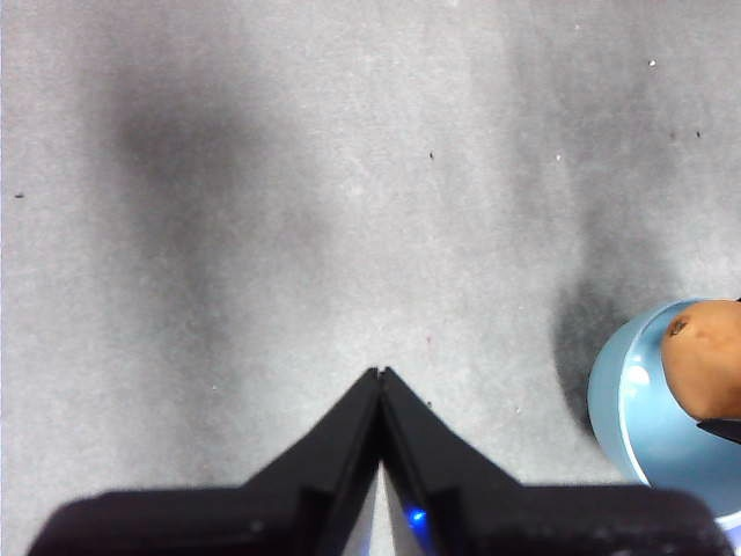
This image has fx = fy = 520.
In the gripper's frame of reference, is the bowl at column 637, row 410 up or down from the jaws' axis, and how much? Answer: 126 millimetres down
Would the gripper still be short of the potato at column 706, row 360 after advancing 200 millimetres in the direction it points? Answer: nope
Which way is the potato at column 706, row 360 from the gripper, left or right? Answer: right
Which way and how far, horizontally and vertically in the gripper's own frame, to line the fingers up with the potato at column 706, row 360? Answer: 160 millimetres right; 58 millimetres down
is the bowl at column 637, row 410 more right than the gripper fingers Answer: yep
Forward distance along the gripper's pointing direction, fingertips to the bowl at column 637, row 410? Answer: approximately 182 millimetres
